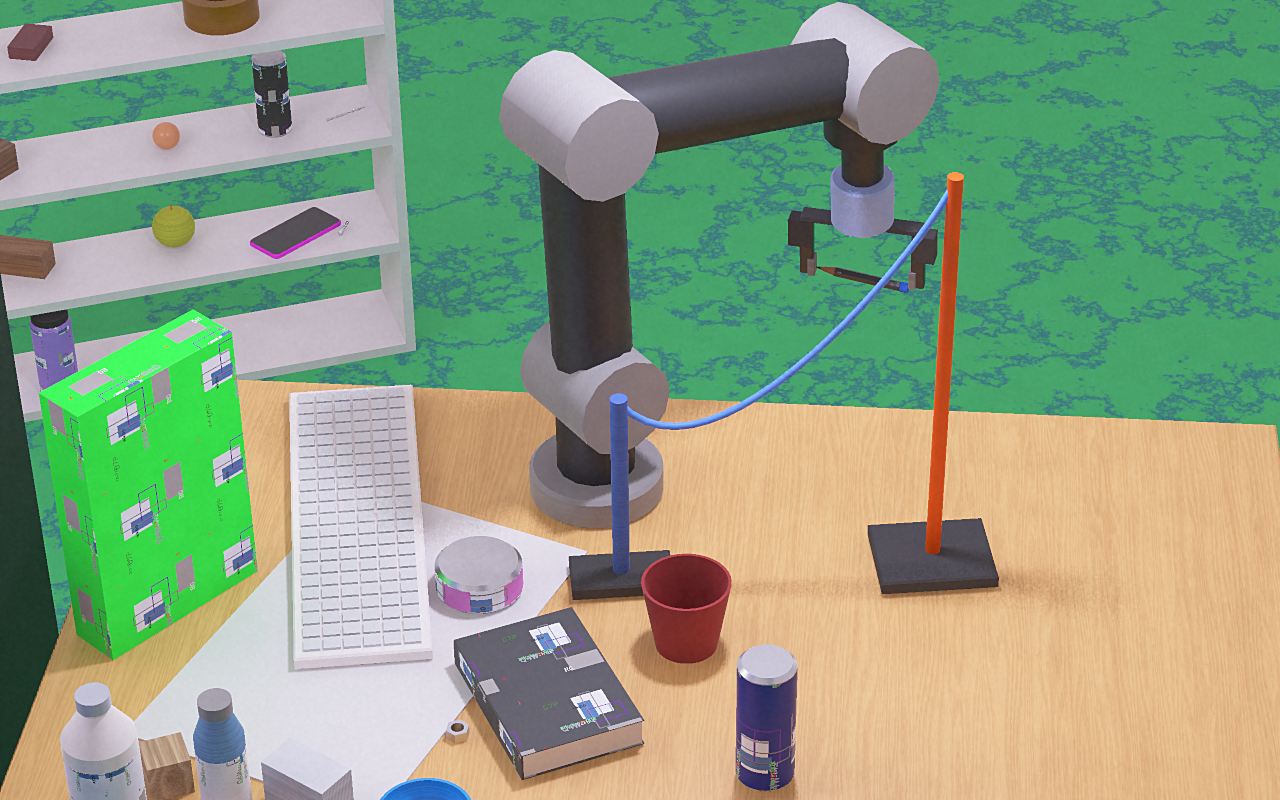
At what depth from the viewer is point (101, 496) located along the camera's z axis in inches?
106.48

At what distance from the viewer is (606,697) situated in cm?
271.1

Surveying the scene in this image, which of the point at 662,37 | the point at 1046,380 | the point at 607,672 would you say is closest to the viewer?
the point at 607,672

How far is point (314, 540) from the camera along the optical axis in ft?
9.586

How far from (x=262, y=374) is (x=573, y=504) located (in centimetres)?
195.1

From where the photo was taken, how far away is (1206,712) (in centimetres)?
273.4

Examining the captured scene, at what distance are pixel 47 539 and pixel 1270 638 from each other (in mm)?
2235

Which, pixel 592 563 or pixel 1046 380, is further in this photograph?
pixel 1046 380

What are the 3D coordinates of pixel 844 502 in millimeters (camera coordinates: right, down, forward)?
(206, 103, 2995)

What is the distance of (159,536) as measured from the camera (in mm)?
2785

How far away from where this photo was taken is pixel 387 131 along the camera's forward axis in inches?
182.90

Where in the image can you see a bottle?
(220, 749)

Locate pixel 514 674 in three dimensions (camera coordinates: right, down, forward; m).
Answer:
(-0.116, 0.253, 2.738)

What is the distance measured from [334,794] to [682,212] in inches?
107.32

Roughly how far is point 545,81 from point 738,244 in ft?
7.902

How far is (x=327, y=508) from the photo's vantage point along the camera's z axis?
9.722ft

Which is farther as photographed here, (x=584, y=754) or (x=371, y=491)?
(x=371, y=491)

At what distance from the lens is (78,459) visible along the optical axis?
2.674 m
